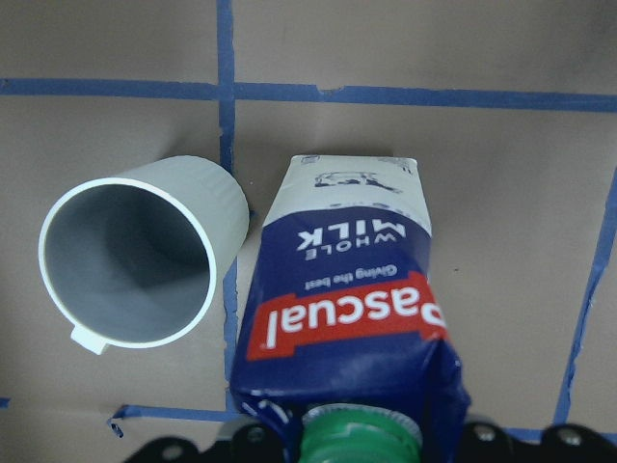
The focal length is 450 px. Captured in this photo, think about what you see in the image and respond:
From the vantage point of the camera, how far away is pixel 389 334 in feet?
0.427

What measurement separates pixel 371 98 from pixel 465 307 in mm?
152

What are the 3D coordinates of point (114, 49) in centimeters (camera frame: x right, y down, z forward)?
(-11.7, -10.8, 26.6)

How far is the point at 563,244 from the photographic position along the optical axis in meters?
0.289

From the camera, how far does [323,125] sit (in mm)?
274

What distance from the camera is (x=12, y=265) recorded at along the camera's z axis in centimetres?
31.2

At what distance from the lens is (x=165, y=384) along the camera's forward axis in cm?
33.6

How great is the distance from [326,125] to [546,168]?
0.137 m

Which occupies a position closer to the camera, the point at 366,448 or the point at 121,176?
the point at 366,448

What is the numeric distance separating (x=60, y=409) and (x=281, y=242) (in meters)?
0.284

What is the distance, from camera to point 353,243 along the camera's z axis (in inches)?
6.51

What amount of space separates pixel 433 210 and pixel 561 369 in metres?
0.152

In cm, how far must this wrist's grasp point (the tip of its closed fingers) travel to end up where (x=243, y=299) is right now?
16.4

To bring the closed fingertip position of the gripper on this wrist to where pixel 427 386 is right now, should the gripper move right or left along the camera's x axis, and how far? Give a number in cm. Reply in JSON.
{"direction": "right", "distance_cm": 2.1}

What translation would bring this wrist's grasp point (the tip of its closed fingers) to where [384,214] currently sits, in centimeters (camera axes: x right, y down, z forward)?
(1.8, -6.5, 2.2)

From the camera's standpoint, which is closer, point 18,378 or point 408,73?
point 408,73

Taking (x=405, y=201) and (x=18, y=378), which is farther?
(x=18, y=378)

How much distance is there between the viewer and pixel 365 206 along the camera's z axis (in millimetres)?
187

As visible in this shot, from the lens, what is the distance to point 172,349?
32.7 cm

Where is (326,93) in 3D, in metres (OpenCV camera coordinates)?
(0.009, -0.083, 0.268)

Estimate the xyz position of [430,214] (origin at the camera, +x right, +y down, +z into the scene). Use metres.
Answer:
(0.077, -0.011, 0.288)

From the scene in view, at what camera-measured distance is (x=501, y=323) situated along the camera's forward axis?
308 mm

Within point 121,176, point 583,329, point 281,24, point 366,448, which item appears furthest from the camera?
point 583,329

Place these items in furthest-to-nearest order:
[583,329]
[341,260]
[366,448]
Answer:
1. [583,329]
2. [341,260]
3. [366,448]

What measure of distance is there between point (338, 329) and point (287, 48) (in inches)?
7.34

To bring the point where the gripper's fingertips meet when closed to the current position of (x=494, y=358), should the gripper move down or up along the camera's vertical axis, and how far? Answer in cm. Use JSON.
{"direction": "down", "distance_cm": 3.2}

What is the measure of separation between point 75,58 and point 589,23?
0.298 metres
